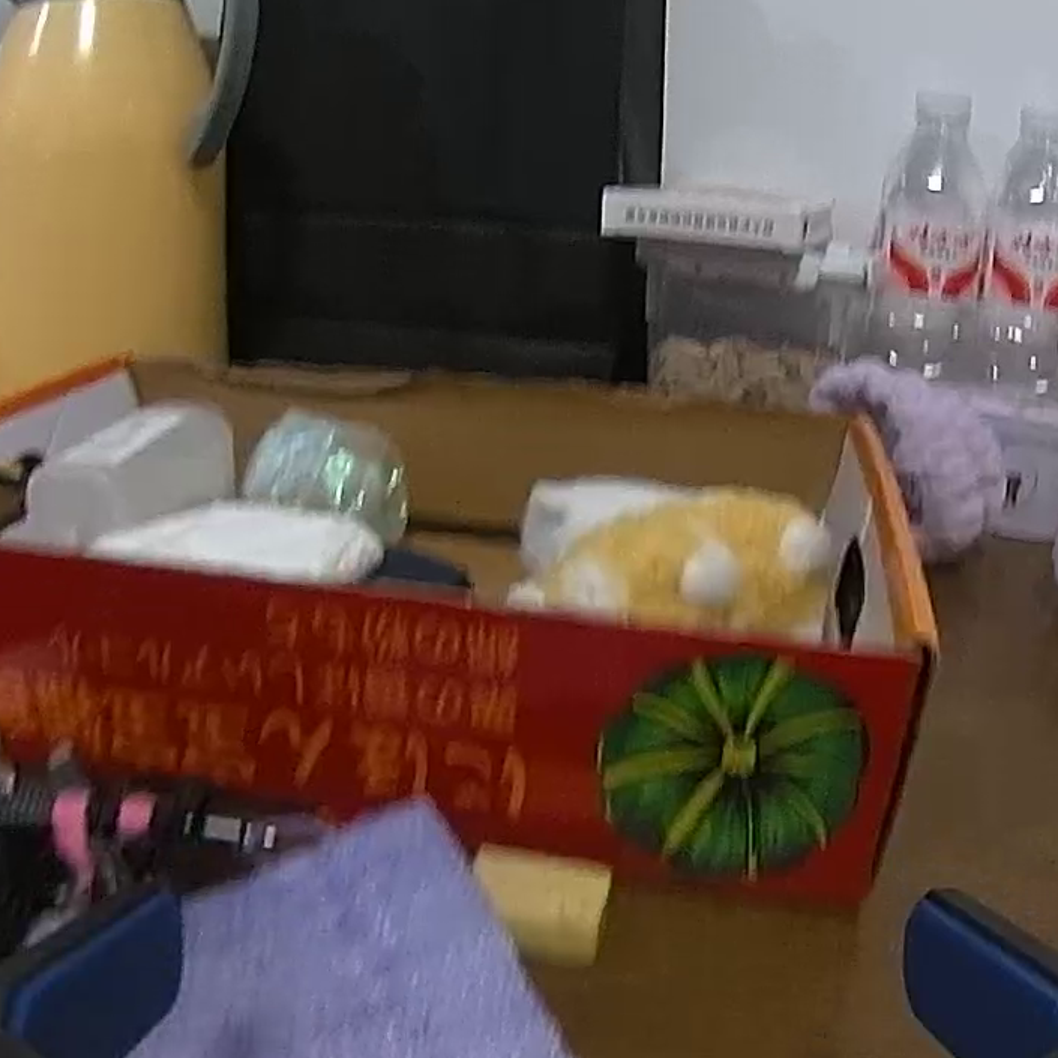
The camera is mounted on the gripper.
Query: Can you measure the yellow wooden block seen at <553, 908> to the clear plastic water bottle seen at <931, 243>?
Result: 48.1 cm
